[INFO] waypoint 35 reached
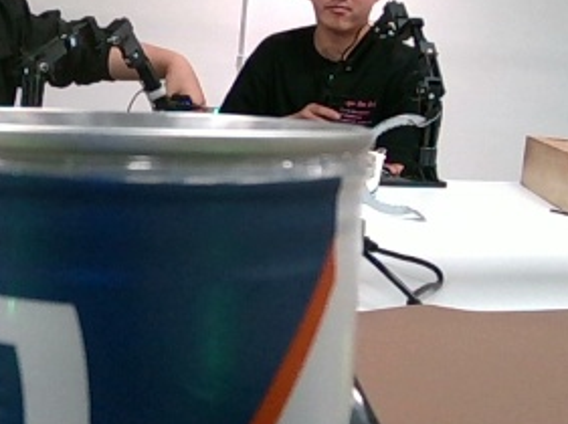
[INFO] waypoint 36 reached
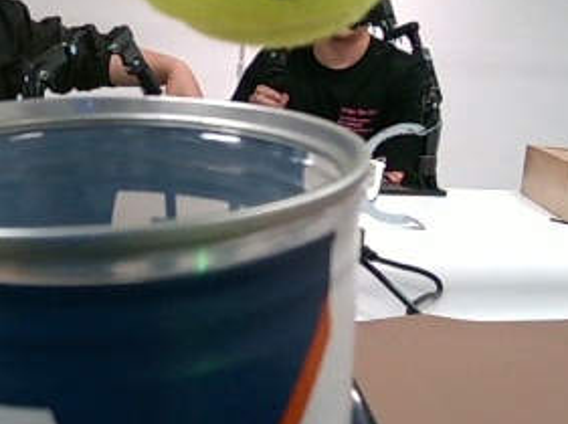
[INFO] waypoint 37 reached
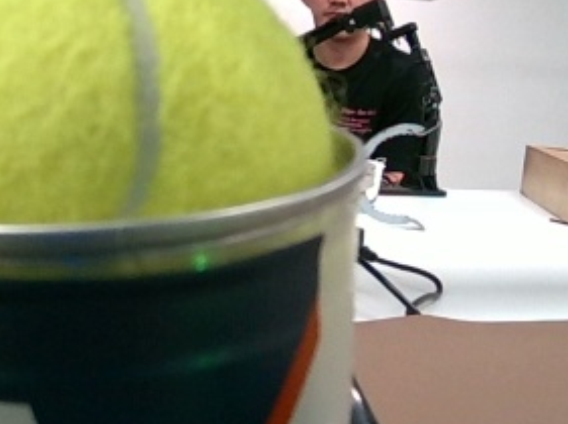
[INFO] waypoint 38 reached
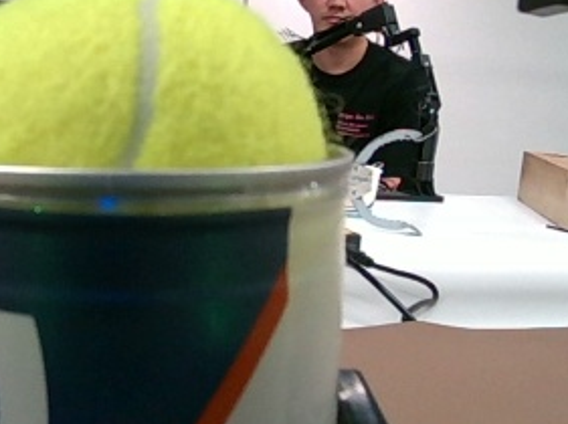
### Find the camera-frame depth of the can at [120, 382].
around 98mm

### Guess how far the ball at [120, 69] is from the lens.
around 99mm

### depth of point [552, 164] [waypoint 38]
around 1365mm

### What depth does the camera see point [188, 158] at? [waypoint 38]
around 100mm

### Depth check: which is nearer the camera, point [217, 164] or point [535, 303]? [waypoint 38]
point [217, 164]

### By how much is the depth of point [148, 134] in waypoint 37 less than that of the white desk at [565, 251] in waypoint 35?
943mm

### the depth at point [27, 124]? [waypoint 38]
around 97mm

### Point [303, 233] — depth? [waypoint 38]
around 109mm

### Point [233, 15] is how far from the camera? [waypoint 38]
around 112mm

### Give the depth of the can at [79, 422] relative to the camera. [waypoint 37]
around 81mm

